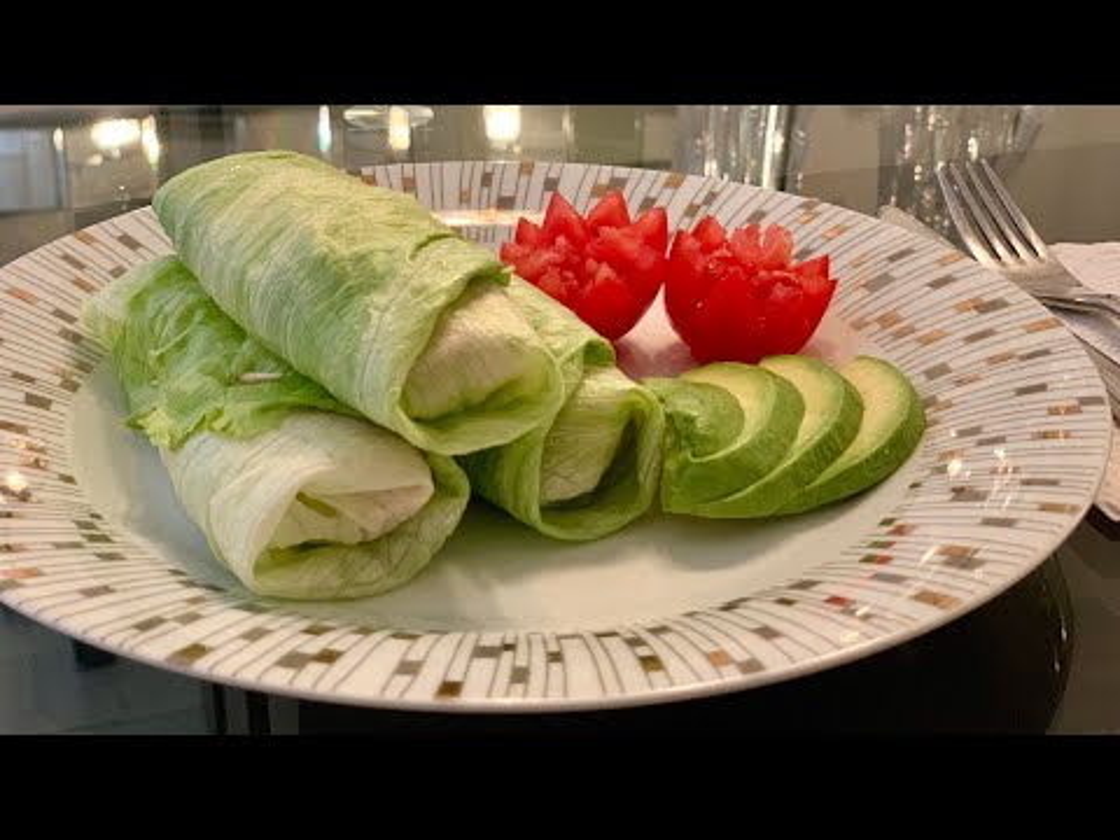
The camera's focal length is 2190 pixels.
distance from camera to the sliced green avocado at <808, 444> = 24 inches
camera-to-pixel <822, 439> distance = 24 inches
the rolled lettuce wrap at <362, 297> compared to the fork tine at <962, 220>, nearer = the rolled lettuce wrap
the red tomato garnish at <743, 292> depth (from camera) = 26 inches
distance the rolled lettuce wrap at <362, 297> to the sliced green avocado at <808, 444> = 5 inches
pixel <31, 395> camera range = 25 inches
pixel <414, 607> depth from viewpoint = 22 inches
